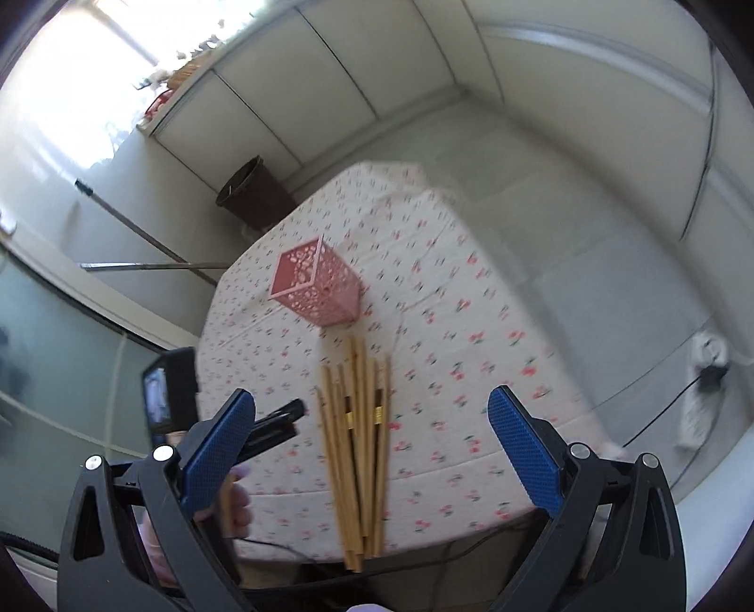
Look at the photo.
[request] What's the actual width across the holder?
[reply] 5.1 inches
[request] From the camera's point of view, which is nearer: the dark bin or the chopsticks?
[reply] the chopsticks
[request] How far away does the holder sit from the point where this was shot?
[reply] 12.7 inches
